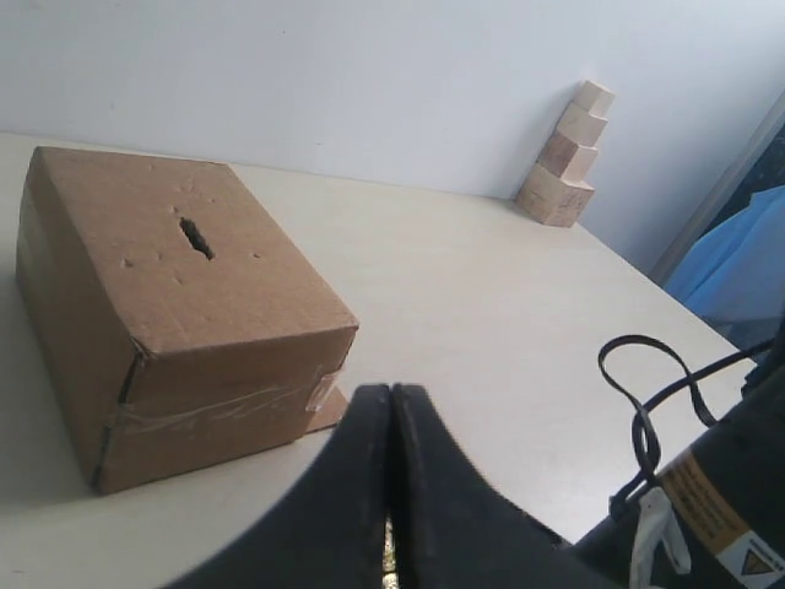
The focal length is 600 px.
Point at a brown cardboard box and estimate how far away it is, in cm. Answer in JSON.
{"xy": [194, 338], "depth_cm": 29.2}
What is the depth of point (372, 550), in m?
0.066
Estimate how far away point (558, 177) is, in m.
1.011
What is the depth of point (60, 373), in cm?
34.9
